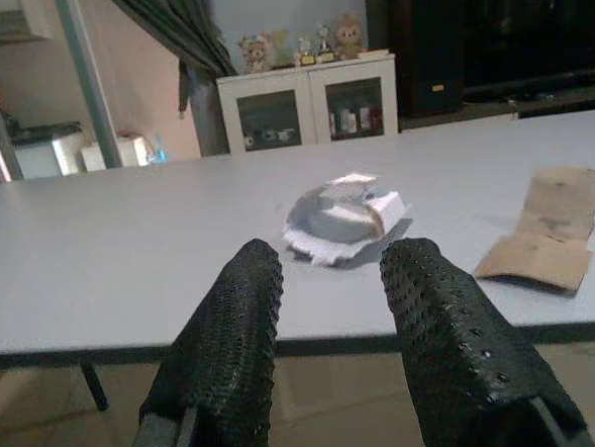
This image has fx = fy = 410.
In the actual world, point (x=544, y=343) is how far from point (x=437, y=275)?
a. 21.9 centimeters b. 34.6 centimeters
a
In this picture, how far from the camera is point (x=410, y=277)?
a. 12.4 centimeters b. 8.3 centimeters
b
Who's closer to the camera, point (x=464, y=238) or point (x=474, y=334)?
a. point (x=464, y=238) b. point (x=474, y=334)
b
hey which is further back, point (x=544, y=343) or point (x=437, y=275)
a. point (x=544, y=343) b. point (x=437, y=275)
a
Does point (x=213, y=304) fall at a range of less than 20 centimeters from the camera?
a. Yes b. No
a
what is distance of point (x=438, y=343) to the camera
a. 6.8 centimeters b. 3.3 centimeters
a
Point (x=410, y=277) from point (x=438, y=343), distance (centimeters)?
1.8 centimeters.
